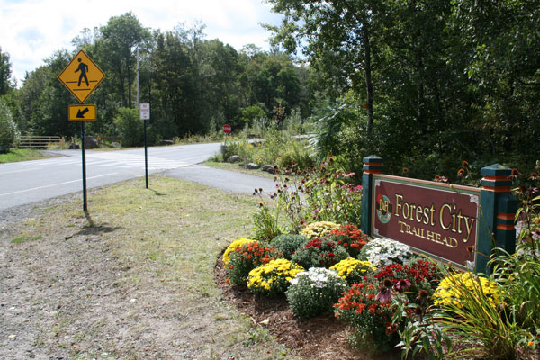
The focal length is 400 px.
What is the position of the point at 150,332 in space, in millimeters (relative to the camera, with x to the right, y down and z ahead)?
(-1041, 1332, 3480)

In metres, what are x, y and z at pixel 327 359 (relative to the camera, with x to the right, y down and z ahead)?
(0.42, 1.31, 2.90)

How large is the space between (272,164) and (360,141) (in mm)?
5707

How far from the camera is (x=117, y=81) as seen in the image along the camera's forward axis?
54.7 meters

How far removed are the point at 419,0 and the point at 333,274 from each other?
9915mm

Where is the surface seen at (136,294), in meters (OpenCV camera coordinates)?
(-1.44, 1.23, 4.29)

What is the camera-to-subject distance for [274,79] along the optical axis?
221ft

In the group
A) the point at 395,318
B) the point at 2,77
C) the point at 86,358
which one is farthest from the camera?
the point at 2,77

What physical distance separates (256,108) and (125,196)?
159ft

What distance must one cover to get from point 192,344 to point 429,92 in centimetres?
1173

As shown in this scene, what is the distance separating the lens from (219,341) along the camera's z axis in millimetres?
3264

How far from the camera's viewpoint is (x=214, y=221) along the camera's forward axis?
7.36 m

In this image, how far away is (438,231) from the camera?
3.79 metres

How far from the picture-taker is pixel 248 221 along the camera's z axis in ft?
23.6

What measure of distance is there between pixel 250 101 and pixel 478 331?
68.4 m

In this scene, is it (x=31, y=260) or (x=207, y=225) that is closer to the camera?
(x=31, y=260)

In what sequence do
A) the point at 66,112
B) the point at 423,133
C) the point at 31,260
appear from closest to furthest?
the point at 31,260, the point at 423,133, the point at 66,112

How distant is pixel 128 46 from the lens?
51375mm

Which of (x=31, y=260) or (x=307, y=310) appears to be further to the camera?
(x=31, y=260)

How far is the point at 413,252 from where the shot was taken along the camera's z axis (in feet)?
13.4

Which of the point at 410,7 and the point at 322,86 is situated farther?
the point at 322,86

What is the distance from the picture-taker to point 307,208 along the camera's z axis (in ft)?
21.1

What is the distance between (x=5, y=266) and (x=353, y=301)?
464 cm
